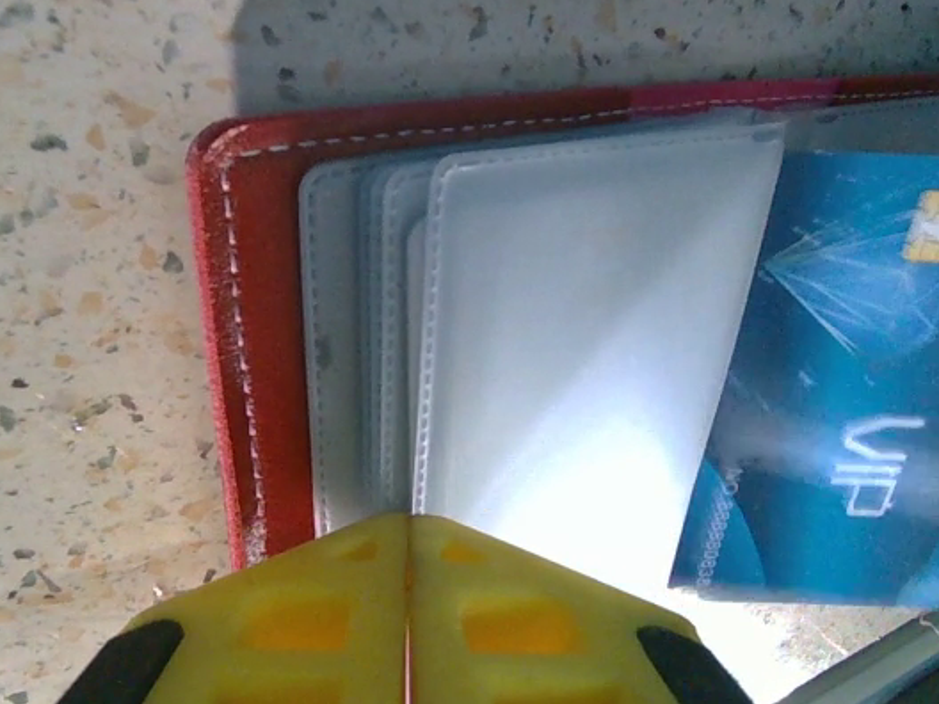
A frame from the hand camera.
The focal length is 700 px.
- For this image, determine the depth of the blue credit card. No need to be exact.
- It's 0.11 m away.
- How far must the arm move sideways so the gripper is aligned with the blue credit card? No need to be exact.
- Looks like 0.07 m right.
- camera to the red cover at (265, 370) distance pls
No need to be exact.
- That's 0.08 m.
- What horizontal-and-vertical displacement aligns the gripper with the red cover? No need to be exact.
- Just 0.02 m left and 0.03 m up.
